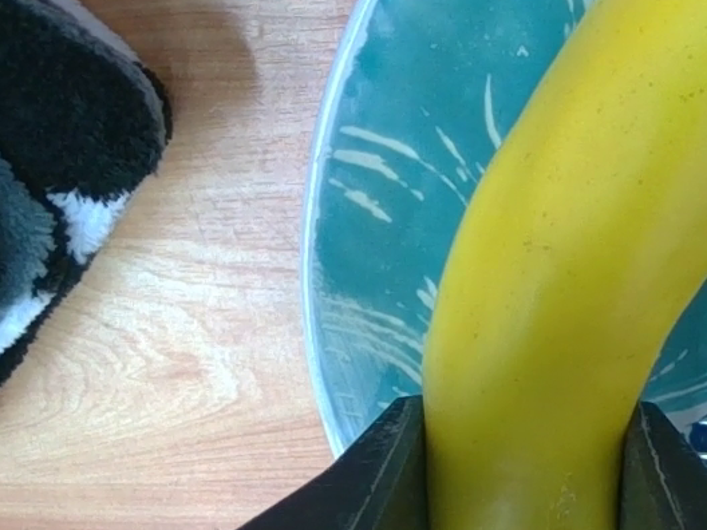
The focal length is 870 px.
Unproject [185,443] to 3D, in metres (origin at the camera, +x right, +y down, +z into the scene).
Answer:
(-0.037, 0.041, 0.204)

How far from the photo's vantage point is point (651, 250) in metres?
0.107

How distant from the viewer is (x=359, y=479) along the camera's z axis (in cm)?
10.4

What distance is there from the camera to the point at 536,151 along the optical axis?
0.363ft

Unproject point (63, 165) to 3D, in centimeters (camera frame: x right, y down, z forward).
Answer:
(-4.5, -1.6, 15.1)

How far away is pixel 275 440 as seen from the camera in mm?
197

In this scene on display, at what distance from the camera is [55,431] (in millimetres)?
214

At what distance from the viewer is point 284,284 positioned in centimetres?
18.0

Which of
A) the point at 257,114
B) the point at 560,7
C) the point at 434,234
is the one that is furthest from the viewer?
the point at 257,114

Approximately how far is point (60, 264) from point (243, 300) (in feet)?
0.117

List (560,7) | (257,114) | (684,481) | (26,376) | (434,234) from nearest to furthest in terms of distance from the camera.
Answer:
1. (684,481)
2. (560,7)
3. (434,234)
4. (257,114)
5. (26,376)

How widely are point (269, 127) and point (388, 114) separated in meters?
0.040

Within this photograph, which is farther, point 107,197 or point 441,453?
point 107,197

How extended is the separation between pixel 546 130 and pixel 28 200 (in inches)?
3.56

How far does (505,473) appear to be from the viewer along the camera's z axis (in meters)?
0.123

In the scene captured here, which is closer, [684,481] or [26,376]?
[684,481]

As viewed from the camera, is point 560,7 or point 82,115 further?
point 82,115

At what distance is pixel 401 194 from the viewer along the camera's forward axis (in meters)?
0.139

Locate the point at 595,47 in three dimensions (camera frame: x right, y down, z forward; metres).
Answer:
(0.030, -0.027, 0.106)

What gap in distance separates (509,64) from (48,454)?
14.9cm

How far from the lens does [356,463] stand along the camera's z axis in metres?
0.110

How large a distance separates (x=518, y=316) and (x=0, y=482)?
0.161m

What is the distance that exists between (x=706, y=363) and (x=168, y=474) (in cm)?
12.7
